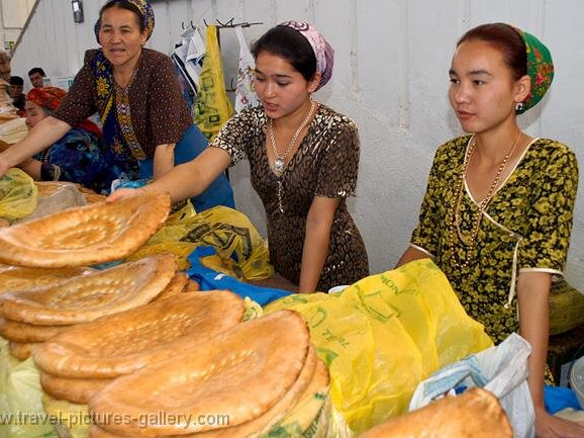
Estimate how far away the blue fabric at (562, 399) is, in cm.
147.9
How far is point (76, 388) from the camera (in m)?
1.000
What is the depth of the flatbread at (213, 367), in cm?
92.5
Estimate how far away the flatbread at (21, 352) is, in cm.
119.3
